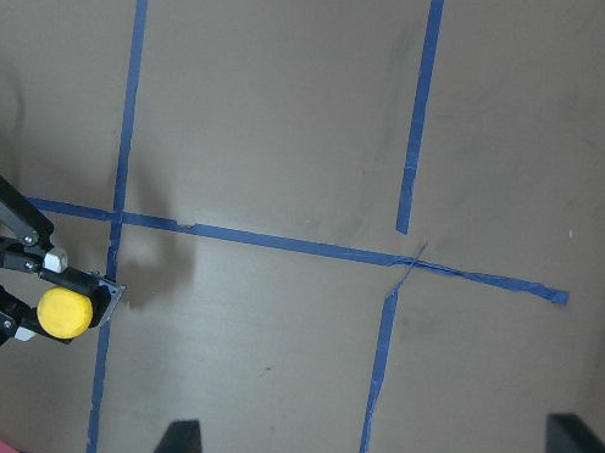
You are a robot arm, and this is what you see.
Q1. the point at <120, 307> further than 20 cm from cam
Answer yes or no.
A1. Yes.

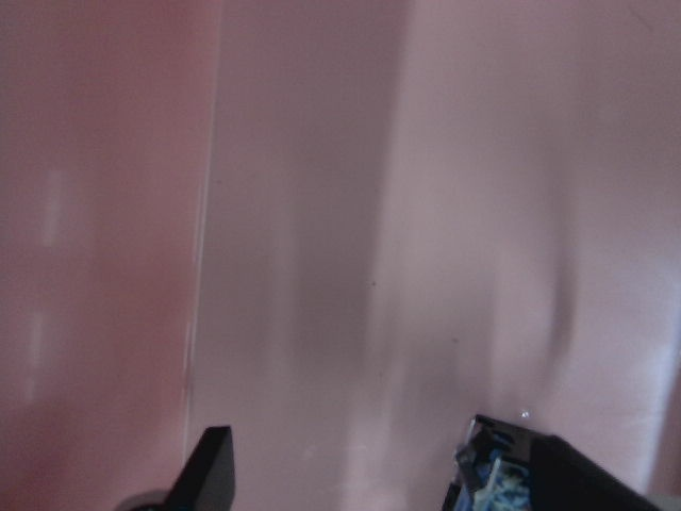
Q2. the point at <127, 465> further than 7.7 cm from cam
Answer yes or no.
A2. Yes.

